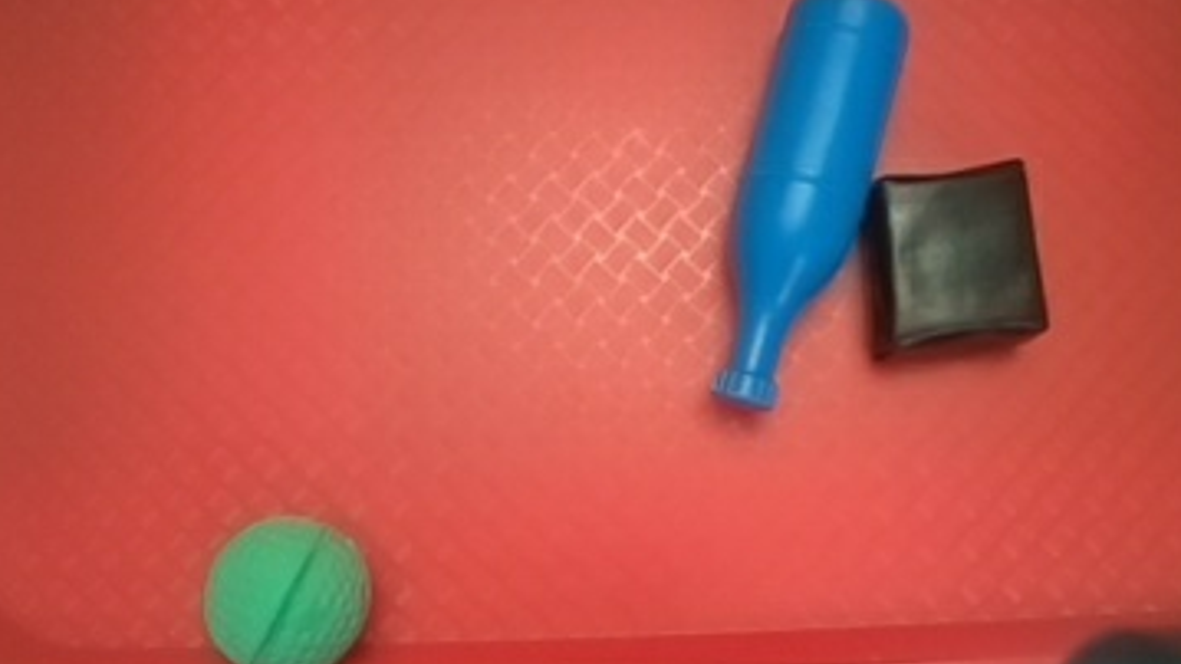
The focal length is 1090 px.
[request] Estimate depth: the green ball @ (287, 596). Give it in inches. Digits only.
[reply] 9.8
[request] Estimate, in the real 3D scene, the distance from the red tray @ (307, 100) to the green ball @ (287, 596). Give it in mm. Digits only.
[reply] 141
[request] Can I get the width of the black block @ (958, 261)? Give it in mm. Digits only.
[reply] 44
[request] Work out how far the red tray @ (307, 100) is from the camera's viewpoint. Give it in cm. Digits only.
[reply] 30.2
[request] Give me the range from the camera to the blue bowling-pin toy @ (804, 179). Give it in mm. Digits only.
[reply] 277
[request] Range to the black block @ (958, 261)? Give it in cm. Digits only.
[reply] 28.2
